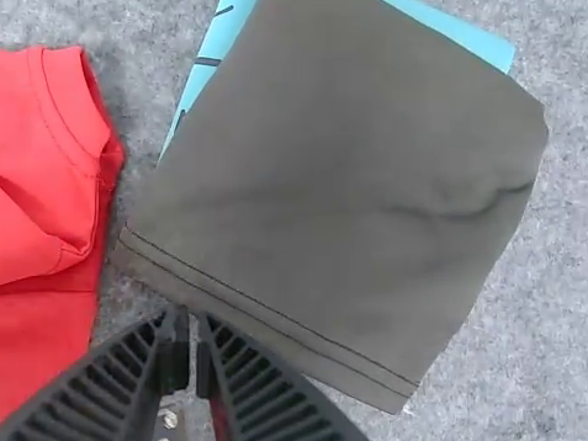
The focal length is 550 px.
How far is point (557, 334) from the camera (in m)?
0.34
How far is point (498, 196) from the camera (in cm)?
26.3
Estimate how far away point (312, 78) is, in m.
0.26
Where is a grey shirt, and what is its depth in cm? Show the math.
Location: (340, 207)
Edges: (179, 105), (502, 251)
Apparent span = √((502 − 179)² + (251 − 105)²) = 354 px
Real span ≈ 16.8 cm
Depth = focal length × real span / apparent span = 550 × 16.8 / 354 = 26.1 cm
